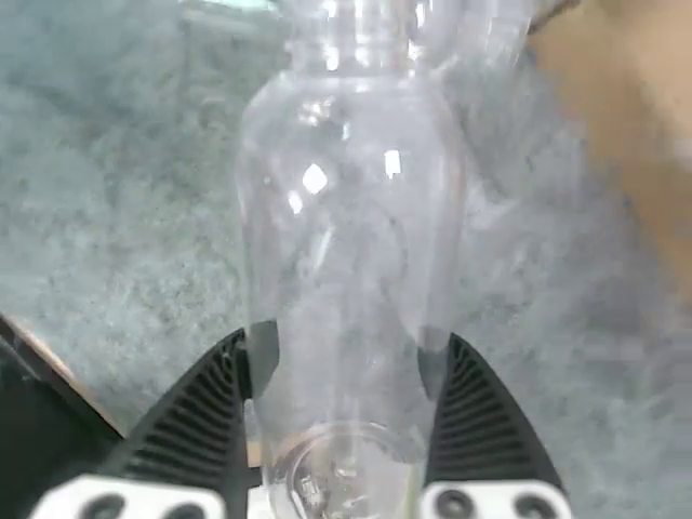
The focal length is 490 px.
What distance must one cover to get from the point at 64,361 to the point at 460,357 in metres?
0.151

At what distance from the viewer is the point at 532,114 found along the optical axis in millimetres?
169

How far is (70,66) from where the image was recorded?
16.4 cm

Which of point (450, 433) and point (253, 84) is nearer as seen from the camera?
point (450, 433)

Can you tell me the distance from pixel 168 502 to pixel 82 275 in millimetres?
129

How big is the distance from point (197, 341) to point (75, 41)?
0.111 metres

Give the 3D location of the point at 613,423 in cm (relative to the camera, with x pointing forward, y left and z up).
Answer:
(19.6, -10.3, -6.5)

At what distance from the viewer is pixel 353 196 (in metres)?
0.151

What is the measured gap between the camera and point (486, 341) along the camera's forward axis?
0.187 meters

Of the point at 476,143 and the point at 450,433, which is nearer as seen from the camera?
the point at 450,433

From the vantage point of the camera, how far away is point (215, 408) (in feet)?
0.328

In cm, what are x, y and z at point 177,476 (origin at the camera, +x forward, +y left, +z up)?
(8.4, 3.0, -3.7)

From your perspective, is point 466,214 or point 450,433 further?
point 466,214

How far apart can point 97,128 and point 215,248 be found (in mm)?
56

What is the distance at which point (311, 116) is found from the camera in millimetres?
151

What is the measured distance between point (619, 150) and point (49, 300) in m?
0.212

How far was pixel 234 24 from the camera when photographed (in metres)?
0.161

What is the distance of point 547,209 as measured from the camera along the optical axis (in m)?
0.177

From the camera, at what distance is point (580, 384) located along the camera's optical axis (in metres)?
0.192

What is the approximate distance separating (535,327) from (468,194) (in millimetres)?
59

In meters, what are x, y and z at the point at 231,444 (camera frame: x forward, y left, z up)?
(0.094, 0.024, -0.035)
